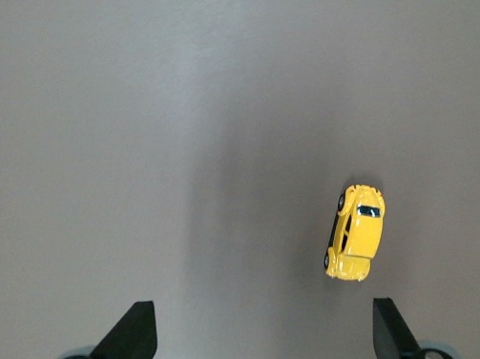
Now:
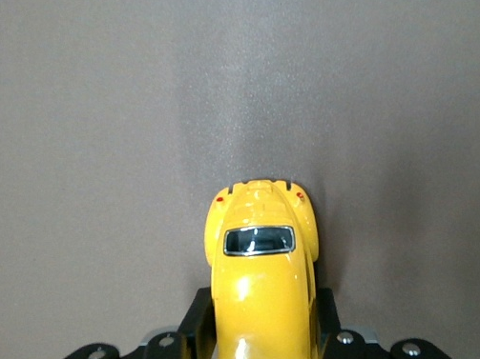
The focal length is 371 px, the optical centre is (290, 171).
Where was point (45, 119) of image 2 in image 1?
out of view
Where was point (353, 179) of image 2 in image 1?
[436, 27]
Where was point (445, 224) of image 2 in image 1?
[466, 53]
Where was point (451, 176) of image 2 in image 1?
[472, 33]
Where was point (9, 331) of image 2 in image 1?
[265, 74]
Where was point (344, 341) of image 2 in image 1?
on the gripper
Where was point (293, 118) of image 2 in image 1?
out of view
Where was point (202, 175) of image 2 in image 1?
[376, 12]
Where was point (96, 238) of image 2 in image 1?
[320, 33]
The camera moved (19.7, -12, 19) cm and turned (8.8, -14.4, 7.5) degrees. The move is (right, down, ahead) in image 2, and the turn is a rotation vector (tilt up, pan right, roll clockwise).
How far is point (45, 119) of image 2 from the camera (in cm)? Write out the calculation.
In image 1: out of view, so can't triangulate
Estimated depth ≈ 17.1 cm
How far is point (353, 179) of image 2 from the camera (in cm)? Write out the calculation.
In image 1: (436, 27)
Lens distortion: small
Corrected for the turn = (436, 27) rotated by (-8.8, 14.4, -7.5) degrees = (527, 50)
Parallax in x = 527 - 353 = 174 px
Pixels from centre = 527 - 290 = 237 px
Depth = (focal length * move right - pixels from centre * move ahead) / parallax = (371 * 19.7 - 237 * 19) / 174 = (7308.7 - 4503) / 174 = 2805.7 / 174 = 16.1 cm
